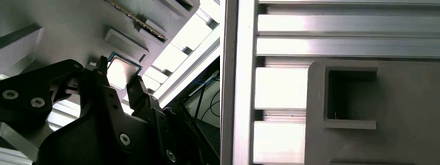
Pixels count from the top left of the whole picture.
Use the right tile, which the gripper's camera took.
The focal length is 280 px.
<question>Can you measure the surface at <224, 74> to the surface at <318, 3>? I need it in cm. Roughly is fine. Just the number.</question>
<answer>9</answer>
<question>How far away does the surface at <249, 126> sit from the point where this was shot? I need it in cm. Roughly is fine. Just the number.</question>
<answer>21</answer>
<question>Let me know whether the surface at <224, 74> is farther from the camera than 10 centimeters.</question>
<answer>yep</answer>
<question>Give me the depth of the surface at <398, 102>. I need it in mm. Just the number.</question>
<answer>190</answer>
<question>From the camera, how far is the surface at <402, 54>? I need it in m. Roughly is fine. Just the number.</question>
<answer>0.20</answer>
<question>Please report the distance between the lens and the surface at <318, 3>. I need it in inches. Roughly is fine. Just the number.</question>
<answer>8</answer>
